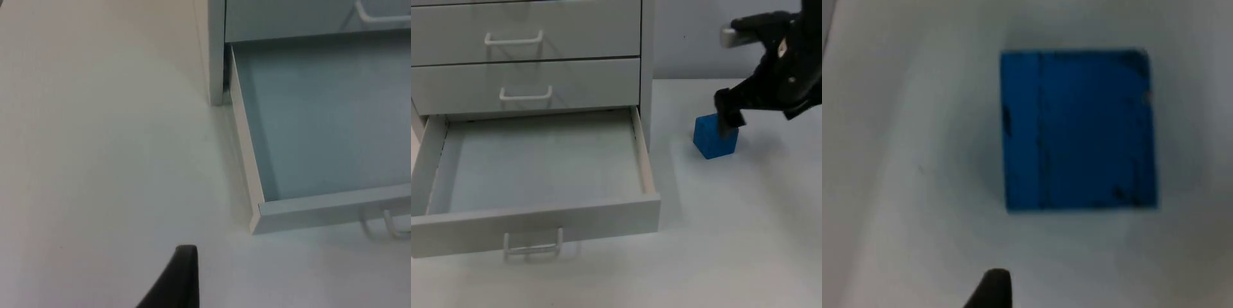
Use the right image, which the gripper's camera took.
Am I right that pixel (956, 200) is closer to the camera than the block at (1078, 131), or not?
No
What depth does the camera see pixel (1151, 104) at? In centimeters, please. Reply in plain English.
Around 15.8 cm.
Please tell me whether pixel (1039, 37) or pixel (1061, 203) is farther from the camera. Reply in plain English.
Pixel (1039, 37) is deeper.
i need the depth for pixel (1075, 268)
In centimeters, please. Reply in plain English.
Depth: 19.2 cm.
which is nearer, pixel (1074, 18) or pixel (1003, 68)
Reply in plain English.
pixel (1003, 68)
